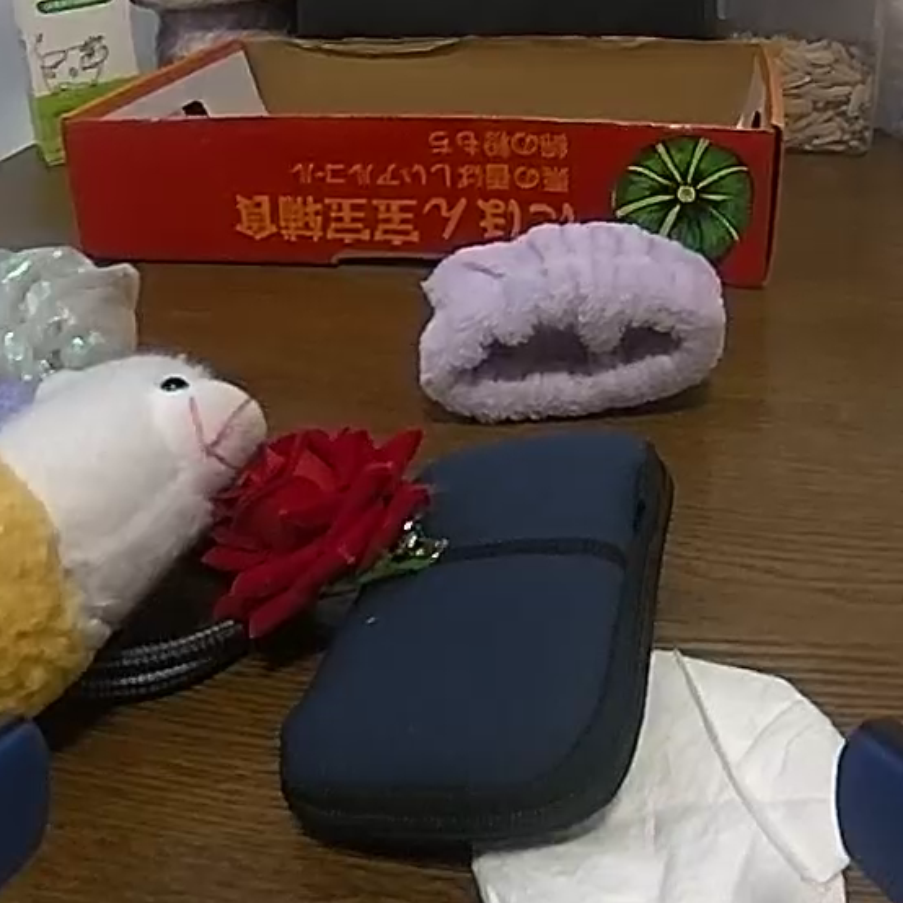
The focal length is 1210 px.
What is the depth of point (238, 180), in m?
0.525
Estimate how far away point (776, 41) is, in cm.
68.4
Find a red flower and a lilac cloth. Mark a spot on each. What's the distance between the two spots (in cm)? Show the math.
Red flower: pixel (321, 504), depth ≈ 27.1 cm
Lilac cloth: pixel (566, 320), depth ≈ 37.2 cm
Gap across the image ≈ 8.2 cm
Depth gap = 37.2 - 27.1 = 10.1 cm
Straight-line distance = √(gap across the image² + depth gap²) = √(8.2² + 10.1²) = 13.0 cm
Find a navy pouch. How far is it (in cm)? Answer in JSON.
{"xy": [465, 709], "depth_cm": 23.0}
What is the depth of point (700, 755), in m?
0.235
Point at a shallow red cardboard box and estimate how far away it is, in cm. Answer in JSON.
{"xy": [284, 150], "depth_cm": 51.4}
